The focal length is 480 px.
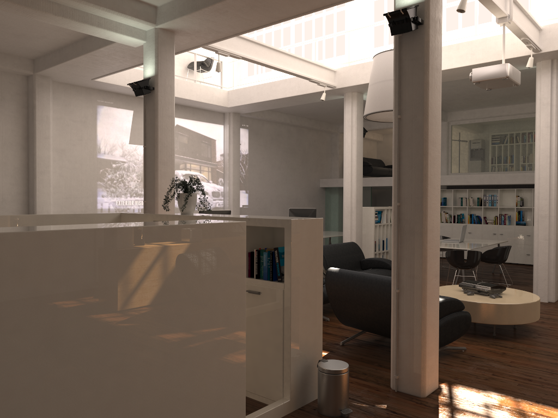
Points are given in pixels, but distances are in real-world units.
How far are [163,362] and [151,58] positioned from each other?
19.9 feet

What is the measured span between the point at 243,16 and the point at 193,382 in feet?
19.1

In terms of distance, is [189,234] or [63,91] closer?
[189,234]

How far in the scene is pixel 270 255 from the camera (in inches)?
194

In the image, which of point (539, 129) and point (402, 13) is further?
point (539, 129)

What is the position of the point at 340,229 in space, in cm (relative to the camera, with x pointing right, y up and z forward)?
(260, -88, 2028)

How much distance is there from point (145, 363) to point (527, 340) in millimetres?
6098

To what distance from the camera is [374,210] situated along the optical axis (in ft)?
44.6

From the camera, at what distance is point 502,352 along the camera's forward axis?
6671mm

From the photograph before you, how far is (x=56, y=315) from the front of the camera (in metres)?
3.00

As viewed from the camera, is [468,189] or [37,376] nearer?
[37,376]

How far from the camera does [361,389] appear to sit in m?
5.35

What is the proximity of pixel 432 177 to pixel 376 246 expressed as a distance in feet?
29.0

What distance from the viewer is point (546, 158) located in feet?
32.7

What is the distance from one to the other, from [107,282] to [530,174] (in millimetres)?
15051

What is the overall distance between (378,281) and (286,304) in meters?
1.82

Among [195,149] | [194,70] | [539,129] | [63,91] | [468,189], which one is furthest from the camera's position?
[468,189]

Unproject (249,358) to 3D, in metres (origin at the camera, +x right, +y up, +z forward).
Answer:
(-0.31, -1.59, 5.12)

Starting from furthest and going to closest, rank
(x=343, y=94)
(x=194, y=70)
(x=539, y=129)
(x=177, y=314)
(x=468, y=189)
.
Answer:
(x=468, y=189) → (x=194, y=70) → (x=343, y=94) → (x=539, y=129) → (x=177, y=314)

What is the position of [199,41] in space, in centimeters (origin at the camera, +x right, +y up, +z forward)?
(-146, 307, 882)

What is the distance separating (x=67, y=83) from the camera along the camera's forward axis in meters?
12.1

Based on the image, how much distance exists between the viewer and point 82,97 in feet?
40.9

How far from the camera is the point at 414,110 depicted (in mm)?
5144
